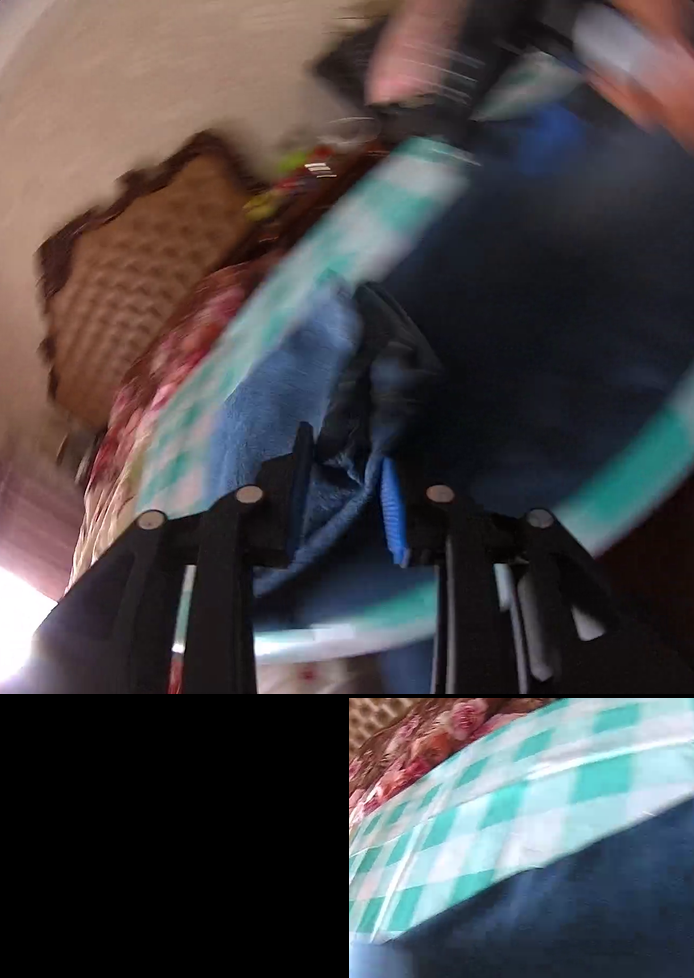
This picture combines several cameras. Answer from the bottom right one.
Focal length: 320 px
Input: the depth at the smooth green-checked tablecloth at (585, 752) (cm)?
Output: 31.2
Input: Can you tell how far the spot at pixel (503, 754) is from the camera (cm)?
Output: 44.0
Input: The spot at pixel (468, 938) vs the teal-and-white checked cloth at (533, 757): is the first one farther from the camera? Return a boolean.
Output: False
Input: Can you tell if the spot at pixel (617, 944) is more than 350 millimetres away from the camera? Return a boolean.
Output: False
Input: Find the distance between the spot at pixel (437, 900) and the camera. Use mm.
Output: 307
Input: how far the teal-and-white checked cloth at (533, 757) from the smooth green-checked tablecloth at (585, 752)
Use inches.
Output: 3.1
